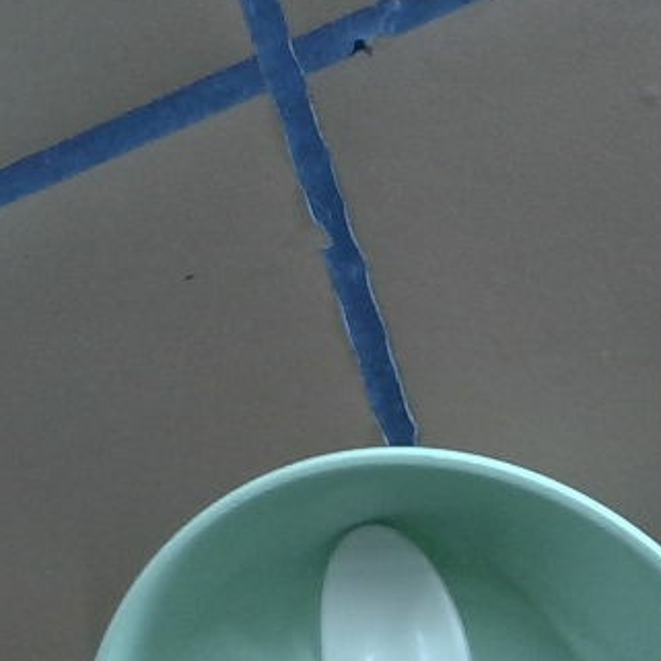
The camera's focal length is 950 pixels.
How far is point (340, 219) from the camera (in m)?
0.233
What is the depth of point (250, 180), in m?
0.240
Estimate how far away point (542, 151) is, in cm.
22.1
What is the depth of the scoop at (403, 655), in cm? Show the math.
Physical span ≈ 3.3 cm
Endpoints: (322, 655), (468, 655)
Span in the image = 468 - 322 = 146 px
Distance from the camera = focal length · physical span / span in the image = 950 · 3.3 / 146 = 21.5 cm
